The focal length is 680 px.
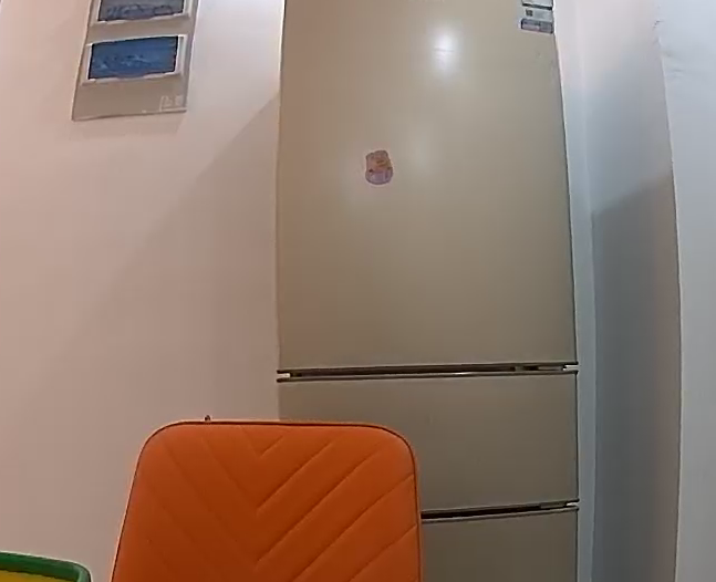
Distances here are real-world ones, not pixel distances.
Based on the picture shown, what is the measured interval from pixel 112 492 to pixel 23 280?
59.5 centimetres

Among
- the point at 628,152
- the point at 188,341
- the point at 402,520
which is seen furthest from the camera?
the point at 188,341

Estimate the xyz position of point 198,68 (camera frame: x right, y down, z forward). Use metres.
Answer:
(-0.429, -0.599, 1.715)

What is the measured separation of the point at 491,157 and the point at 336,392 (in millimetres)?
493

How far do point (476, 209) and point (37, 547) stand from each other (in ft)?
4.496

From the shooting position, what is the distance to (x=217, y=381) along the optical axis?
5.315 ft

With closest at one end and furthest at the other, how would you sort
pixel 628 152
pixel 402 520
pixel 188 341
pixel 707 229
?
pixel 402 520
pixel 707 229
pixel 628 152
pixel 188 341

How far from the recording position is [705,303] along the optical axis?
1246 millimetres

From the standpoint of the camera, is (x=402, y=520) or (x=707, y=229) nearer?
(x=402, y=520)

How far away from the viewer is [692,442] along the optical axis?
1.209 m

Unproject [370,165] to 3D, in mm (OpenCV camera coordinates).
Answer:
(18, -219, 1173)

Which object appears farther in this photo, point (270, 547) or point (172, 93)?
point (172, 93)

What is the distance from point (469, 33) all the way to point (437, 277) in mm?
477

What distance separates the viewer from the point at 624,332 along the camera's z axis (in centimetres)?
149.7

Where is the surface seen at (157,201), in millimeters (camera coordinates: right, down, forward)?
(-507, -235, 1668)

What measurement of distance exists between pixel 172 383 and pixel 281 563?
1.013 m

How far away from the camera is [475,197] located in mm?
1174

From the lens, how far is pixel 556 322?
1153 mm

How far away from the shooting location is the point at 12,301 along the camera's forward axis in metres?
1.625

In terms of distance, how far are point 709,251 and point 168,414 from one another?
128.9 cm

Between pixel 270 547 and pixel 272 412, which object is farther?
pixel 272 412

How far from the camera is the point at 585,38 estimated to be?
1723mm

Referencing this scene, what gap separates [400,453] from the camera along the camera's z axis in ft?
2.251
